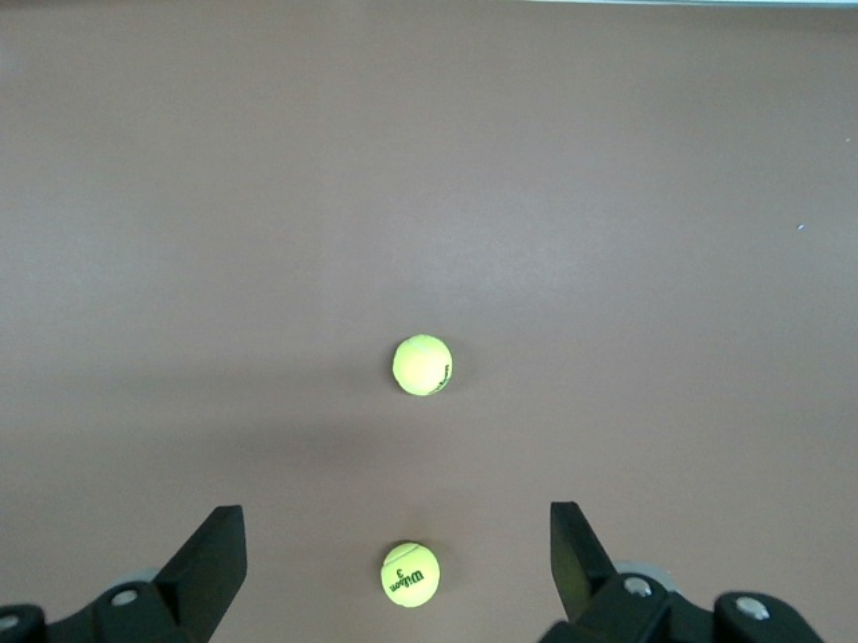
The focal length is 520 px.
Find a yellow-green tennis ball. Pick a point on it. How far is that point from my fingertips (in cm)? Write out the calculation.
Where the fingertips would meet: at (397, 512), depth ≈ 16.4 cm
Yellow-green tennis ball: at (409, 569), depth ≈ 57.7 cm
Ahead = object depth − fingertip depth = 57.7 − 16.4 = 41.3 cm
Right of the fingertips ≈ -1.4 cm
Down from the fingertips ≈ 21.6 cm
Total distance = √(ahead² + right² + down²) = √(41.3² + (-1.4)² + 21.6²) = 46.6 cm
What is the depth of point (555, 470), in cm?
63.3
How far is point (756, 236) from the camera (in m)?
0.626
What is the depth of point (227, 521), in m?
0.140
